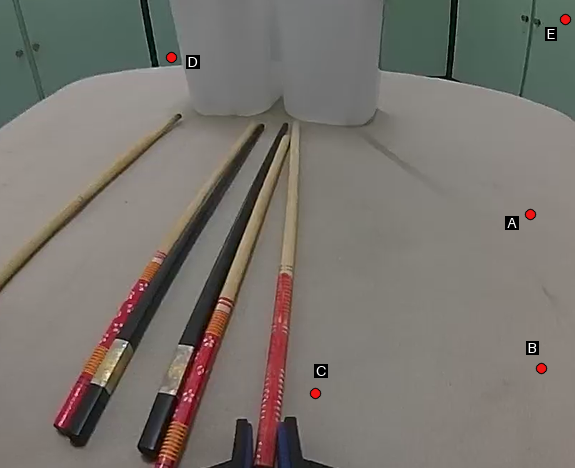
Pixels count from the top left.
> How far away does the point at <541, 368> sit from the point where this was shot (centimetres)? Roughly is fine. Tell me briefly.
Depth: 13 cm.
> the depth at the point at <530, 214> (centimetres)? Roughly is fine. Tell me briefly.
Estimated at 21 cm.
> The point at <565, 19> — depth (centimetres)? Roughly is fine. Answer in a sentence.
It's about 126 cm away.
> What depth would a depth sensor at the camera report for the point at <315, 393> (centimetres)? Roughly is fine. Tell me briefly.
Depth: 13 cm.
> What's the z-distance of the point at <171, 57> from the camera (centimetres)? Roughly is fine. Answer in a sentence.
It's roughly 152 cm from the lens.
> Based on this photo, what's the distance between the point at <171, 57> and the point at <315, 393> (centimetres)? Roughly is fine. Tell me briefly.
Estimated: 163 cm.
